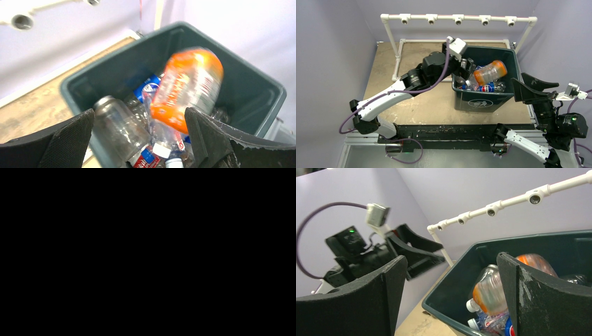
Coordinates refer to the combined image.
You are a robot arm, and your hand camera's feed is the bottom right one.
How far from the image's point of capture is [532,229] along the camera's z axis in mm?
671

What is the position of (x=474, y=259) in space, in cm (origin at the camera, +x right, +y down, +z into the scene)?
(11.2, 2.6, 55.9)

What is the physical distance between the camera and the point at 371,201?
0.806m

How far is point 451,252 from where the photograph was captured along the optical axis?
1.007m

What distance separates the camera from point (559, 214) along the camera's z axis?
59.4 centimetres

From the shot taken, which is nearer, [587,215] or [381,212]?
[381,212]

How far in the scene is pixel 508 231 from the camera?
736mm

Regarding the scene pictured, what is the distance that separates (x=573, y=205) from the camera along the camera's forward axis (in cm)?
56.0

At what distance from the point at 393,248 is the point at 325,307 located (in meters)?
0.272

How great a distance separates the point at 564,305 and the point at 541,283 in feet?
0.045

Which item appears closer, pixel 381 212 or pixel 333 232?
pixel 381 212

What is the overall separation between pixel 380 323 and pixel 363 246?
0.893 feet

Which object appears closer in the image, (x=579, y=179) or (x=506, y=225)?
(x=579, y=179)

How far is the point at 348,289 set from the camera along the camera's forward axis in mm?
77

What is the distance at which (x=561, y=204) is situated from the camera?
0.578m

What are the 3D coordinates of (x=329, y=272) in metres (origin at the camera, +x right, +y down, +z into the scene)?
(-0.225, 0.040, 0.303)

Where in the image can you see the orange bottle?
(492, 291)
